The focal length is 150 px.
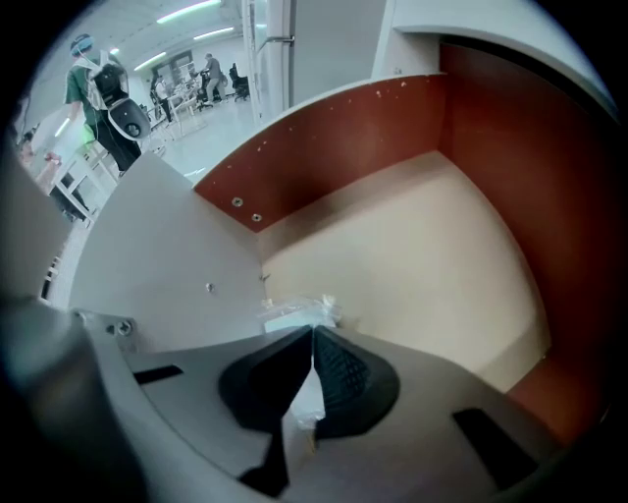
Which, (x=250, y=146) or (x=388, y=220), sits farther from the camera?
(x=388, y=220)

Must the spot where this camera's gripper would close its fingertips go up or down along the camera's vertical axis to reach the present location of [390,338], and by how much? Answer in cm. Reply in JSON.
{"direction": "down", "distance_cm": 2.8}

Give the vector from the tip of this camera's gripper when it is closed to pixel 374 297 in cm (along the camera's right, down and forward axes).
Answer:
(6.3, -1.1, 2.5)

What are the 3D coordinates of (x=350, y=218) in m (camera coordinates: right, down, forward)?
(0.038, -0.037, 0.154)

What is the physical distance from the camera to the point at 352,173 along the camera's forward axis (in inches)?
5.92

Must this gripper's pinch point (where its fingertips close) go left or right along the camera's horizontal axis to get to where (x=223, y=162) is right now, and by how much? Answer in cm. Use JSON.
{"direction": "left", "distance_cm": 7.5}

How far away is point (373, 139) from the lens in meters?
0.12

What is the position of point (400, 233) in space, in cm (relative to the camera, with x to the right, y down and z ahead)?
(8.3, -2.0, 13.3)

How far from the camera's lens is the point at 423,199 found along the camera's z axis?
13.2cm

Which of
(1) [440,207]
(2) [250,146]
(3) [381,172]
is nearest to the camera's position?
(2) [250,146]

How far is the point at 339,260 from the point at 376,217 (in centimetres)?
5.9

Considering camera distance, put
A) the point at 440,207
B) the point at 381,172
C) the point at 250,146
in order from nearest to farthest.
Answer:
the point at 250,146 < the point at 440,207 < the point at 381,172

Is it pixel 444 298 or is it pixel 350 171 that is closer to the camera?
pixel 444 298

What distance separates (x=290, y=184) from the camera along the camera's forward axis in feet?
0.48

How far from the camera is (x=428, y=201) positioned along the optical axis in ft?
0.42

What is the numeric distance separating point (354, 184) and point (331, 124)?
0.07 metres

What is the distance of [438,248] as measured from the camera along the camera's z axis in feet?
0.38

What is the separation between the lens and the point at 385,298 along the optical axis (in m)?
0.13

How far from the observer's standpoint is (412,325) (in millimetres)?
114

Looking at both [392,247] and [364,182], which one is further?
[364,182]

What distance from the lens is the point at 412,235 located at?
12.8 cm

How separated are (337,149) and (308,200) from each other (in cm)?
6.7

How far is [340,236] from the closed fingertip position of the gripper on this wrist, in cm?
9.2

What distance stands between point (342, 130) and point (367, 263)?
0.413 feet

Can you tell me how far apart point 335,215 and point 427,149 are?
14.2 centimetres

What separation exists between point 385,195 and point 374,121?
0.07 metres

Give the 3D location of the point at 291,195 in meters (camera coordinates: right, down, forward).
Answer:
(-0.027, -0.065, 0.161)
